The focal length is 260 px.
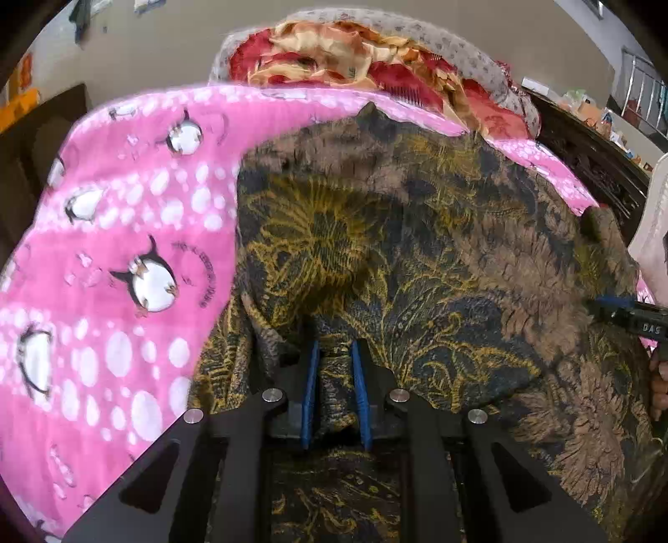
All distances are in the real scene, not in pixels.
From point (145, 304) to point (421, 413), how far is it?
145 millimetres

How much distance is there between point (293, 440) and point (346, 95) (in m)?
0.338

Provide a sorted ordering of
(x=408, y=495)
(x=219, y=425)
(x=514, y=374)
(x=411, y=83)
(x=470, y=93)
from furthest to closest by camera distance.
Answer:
(x=470, y=93), (x=411, y=83), (x=514, y=374), (x=219, y=425), (x=408, y=495)

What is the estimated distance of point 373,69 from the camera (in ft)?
1.648

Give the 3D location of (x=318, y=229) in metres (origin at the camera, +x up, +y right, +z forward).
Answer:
(0.028, -0.009, 0.140)

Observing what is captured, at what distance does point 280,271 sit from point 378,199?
8.8cm

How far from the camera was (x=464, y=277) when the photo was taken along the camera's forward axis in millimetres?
152

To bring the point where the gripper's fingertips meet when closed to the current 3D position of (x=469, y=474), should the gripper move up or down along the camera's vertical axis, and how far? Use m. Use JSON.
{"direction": "down", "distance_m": 0.018}

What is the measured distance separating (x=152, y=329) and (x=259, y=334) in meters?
0.065

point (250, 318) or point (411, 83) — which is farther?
point (411, 83)

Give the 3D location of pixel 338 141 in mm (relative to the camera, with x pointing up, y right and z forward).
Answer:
(112, 3, 187)

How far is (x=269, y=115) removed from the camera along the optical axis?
0.184 meters

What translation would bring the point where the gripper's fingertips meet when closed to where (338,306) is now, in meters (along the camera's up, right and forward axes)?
(0.021, 0.002, 0.003)

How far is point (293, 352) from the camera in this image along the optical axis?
4.07 inches

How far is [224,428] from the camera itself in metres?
0.063

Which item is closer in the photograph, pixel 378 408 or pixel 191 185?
pixel 378 408

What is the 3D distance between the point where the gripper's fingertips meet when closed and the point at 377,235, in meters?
0.073

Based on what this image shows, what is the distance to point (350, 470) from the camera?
0.274ft

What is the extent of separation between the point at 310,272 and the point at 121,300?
0.378 feet

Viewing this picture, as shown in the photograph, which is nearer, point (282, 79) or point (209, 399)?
point (209, 399)

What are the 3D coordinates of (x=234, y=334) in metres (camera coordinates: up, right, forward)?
(-0.024, -0.043, 0.104)

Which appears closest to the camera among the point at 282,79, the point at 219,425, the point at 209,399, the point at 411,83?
the point at 219,425

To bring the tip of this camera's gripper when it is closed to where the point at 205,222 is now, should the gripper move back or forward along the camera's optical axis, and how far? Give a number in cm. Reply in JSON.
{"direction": "forward", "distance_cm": 2.7}

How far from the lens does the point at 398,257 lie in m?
0.154

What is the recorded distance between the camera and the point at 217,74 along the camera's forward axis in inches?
22.79

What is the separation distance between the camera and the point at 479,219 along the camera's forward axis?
7.32 inches

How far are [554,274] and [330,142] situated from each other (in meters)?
0.231
